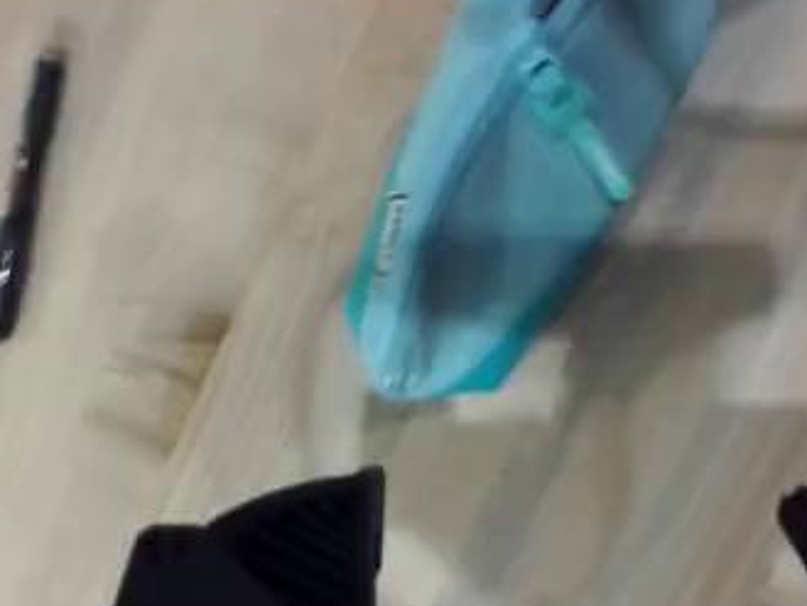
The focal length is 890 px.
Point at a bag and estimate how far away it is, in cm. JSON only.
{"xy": [553, 94], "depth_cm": 28.9}
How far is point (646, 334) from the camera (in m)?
0.38
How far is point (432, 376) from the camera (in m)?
0.35
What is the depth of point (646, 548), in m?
0.39
